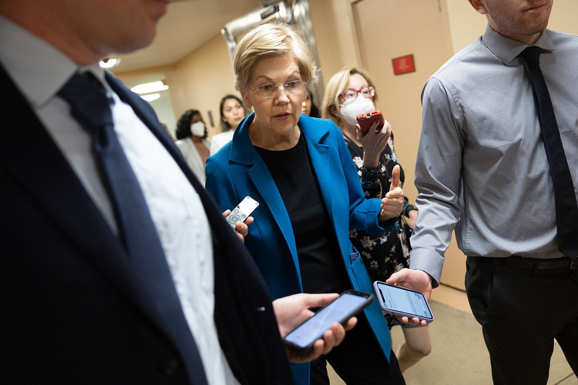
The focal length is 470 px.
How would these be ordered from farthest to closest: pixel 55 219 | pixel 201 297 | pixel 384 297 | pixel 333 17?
pixel 333 17 > pixel 384 297 > pixel 201 297 > pixel 55 219

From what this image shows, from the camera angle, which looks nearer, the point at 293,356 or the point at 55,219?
the point at 55,219

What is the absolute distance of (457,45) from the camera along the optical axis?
326cm

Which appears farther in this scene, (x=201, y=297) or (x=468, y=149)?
(x=468, y=149)

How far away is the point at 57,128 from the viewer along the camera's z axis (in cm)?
69

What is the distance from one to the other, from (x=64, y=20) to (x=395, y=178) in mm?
1317

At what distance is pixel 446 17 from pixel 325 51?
70.4 inches

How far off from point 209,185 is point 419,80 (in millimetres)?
2622

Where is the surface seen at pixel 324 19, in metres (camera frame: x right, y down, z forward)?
(0.37, -1.80, 4.84)

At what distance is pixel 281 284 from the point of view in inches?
64.7

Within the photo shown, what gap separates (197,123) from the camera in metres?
6.45

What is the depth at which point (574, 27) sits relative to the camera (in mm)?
2504

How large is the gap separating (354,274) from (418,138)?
8.47ft

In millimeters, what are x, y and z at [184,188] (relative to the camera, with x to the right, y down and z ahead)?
(-187, -7, 834)

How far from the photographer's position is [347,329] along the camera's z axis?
107cm

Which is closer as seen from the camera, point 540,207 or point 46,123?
point 46,123

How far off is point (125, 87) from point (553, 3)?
2.55 m

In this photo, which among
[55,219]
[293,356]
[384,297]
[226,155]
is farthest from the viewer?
[226,155]

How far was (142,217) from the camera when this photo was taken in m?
0.69

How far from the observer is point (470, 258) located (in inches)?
70.0

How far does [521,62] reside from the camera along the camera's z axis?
5.27 ft

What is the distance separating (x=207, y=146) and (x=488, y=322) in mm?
5542

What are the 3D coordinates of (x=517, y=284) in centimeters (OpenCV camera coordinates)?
(79, 32, 160)
